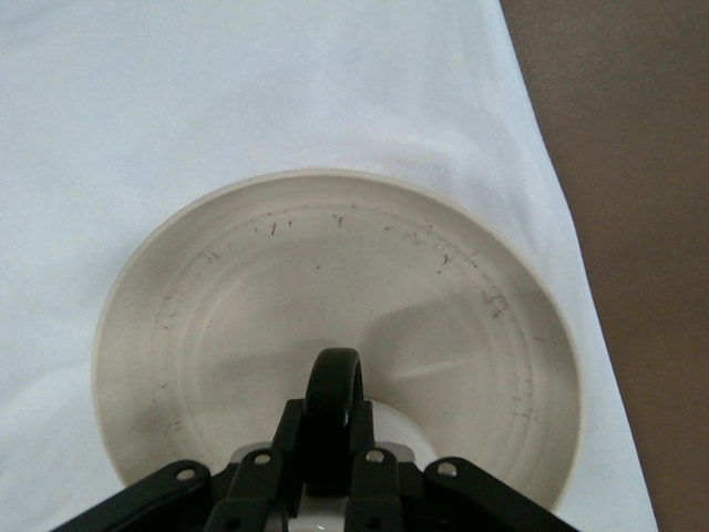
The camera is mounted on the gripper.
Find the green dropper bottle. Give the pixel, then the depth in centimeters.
Not in the image.
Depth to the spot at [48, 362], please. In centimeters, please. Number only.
24.0
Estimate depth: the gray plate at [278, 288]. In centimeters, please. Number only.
20.8
